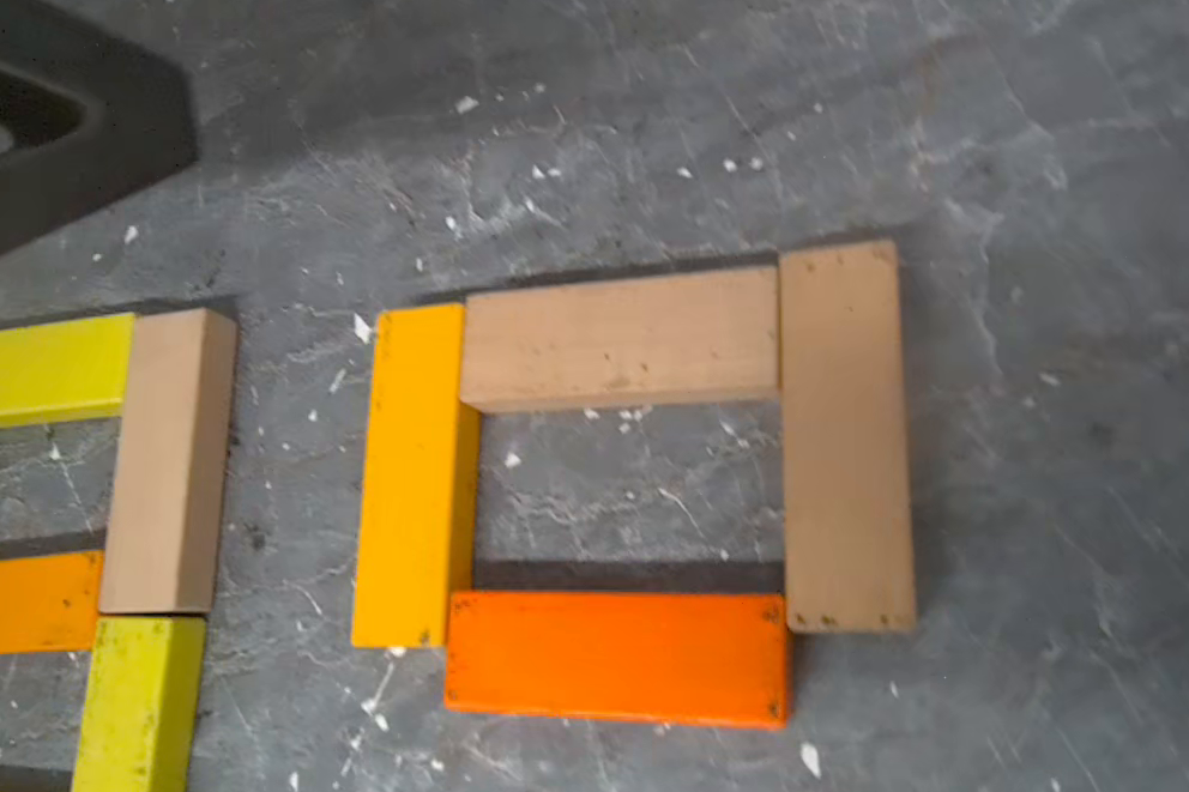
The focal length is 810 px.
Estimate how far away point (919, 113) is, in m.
0.22
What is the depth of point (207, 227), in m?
0.28
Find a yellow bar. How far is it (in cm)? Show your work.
Pixel: (36, 373)
Opposite edges: (26, 327), (37, 423)
Size in the image = √((37 - 26)² + (423 - 327)²) = 97 px
Actual size ≈ 3.3 cm
Distance from the camera = focal length × actual size / size in the image = 810 × 3.3 / 97 = 27.6 cm
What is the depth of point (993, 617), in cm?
19.2
